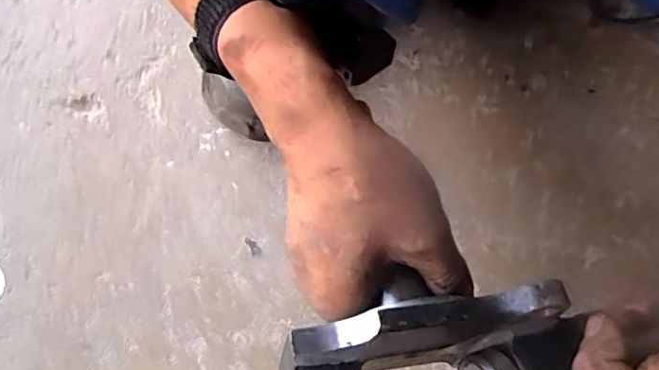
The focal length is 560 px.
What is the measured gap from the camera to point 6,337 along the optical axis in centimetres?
43.5

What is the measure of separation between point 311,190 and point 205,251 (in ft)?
0.738

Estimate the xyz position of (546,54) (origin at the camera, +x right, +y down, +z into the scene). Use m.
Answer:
(0.190, -0.114, 0.497)

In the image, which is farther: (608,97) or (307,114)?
(608,97)

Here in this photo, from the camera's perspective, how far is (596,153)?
47.3cm

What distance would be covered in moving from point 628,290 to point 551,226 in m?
0.075

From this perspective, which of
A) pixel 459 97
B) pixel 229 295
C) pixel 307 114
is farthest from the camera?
pixel 459 97

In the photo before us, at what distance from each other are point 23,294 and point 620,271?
47.7cm

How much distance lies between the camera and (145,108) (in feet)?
1.626

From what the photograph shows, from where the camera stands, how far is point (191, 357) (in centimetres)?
42.9

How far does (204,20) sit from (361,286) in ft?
0.499

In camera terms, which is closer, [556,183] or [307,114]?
[307,114]

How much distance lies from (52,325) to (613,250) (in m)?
0.452

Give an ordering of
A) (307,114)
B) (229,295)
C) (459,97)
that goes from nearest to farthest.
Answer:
1. (307,114)
2. (229,295)
3. (459,97)

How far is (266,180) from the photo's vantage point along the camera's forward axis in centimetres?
46.9

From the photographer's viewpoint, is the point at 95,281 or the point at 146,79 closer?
the point at 95,281

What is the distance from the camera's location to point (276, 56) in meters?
0.262

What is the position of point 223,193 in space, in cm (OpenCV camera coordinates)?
(-8.9, 0.8, 47.0)

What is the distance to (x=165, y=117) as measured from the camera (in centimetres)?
49.3

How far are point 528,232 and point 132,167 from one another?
0.338 metres

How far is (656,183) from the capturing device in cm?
46.3

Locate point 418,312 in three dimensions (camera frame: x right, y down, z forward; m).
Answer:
(0.039, 0.057, 0.245)

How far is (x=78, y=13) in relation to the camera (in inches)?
20.65
